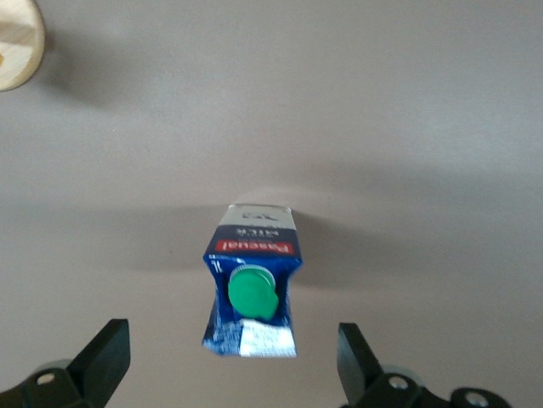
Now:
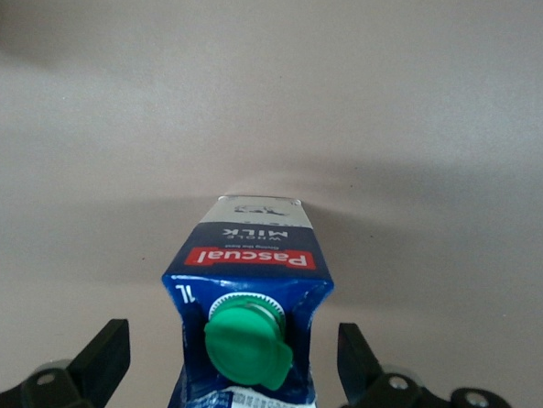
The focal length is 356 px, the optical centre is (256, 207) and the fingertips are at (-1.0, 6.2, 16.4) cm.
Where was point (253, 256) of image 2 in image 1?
[256, 246]
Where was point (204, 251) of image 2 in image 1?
[226, 242]
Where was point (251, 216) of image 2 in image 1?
[254, 221]
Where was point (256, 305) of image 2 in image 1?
[258, 273]
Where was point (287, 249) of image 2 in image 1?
[277, 242]
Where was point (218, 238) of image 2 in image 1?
[233, 235]
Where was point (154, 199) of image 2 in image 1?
[180, 206]
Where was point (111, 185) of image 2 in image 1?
[147, 196]
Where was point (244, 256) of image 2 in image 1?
[251, 246]
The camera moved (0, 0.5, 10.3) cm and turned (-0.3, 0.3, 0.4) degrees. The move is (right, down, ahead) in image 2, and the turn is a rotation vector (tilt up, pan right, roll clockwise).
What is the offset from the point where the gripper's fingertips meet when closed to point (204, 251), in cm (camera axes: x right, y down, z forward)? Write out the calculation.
Same point in image 1: (226, 242)
Lens distortion: small
With the camera's turn undone = (226, 242) rotated by (0.3, -0.3, -0.4) degrees = (224, 240)
Shift in x = 224 - 204 = 20 px
Pixels from centre = 224 - 256 = -32 px
Depth = (focal length * move right - pixels from centre * move ahead) / shift = (356 * 0 - (-32) * 10.3) / 20 = (0 - (-329.6)) / 20 = 329.6 / 20 = 16.5 cm
Right of the camera = (x - centre x) * depth / focal length = (204 - 256) * 16.5 / 356 = -2.4 cm
Down from the camera = (y - centre y) * depth / focal length = (251 - 207) * 16.5 / 356 = 2.0 cm
Offset = (right, down, depth) - fingertips = (-2.4, 2.0, 16.5) - (-1.0, 6.2, 16.4) = (-1.4, -4.2, 0.1) cm
Between the fingers? no
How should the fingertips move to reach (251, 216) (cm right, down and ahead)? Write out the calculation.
Same point in image 1: (254, 221)
Lens distortion: small
With the camera's turn undone = (254, 221) rotated by (0.3, -0.3, -0.4) degrees = (252, 219)
Shift in y = 219 - 216 = 3 px, too small to triangulate
Depth by eye: about 23.7 cm
Right of the camera = (x - centre x) * depth / focal length = (251 - 256) * 23.7 / 356 = -0.3 cm
Down from the camera = (y - centre y) * depth / focal length = (216 - 207) * 23.7 / 356 = 0.6 cm
Offset = (right, down, depth) - fingertips = (-0.3, 0.6, 23.7) - (-1.0, 6.2, 16.4) = (0.7, -5.6, 7.3) cm
Between the fingers? no
